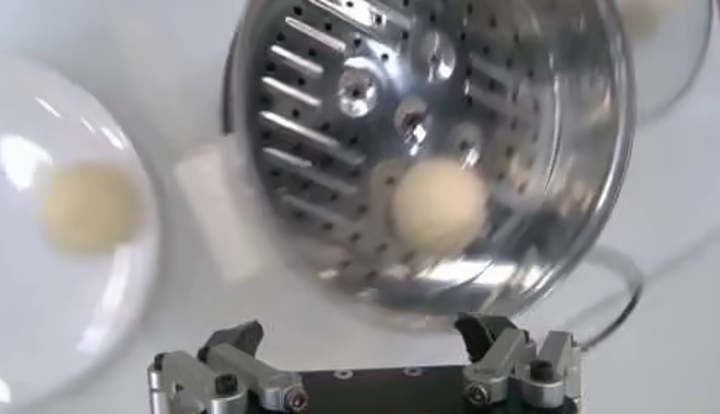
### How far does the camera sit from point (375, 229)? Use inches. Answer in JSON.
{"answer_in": 14.9}

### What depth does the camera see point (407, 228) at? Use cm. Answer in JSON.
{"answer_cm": 36.0}

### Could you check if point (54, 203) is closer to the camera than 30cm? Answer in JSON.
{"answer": false}

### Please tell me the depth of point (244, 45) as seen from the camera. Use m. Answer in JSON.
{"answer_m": 0.274}

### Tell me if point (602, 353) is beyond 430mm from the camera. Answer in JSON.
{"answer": true}

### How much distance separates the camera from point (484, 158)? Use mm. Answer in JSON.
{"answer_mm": 406}

